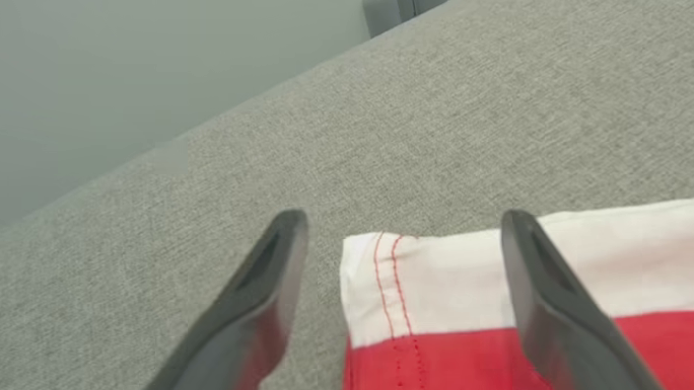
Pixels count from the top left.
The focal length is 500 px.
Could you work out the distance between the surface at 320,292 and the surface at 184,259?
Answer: About 5.7 centimeters.
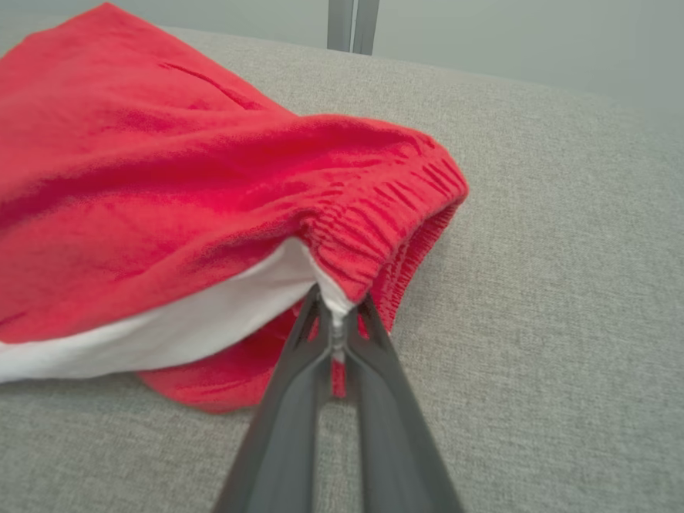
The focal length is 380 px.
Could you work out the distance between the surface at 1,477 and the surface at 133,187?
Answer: About 10.3 centimeters.
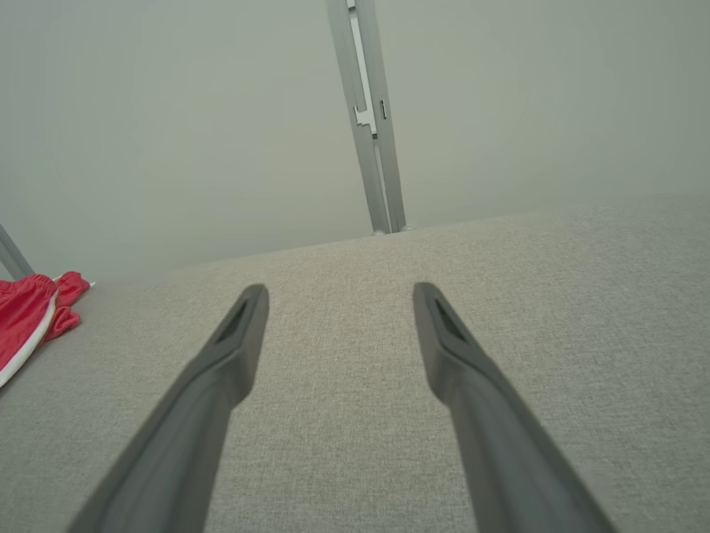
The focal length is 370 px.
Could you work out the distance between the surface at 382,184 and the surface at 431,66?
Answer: About 23.1 centimeters.
